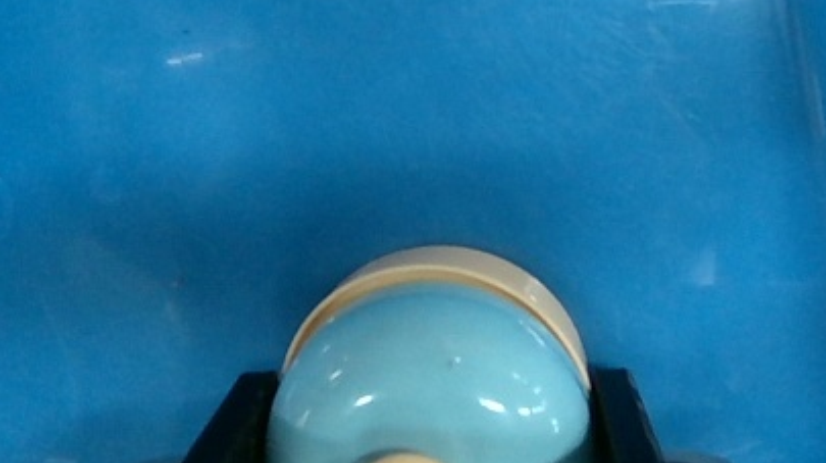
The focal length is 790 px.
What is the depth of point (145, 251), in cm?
16.5
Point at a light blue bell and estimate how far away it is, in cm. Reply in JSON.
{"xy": [441, 357], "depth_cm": 12.7}
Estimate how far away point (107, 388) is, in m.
0.167
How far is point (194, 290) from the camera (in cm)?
16.4
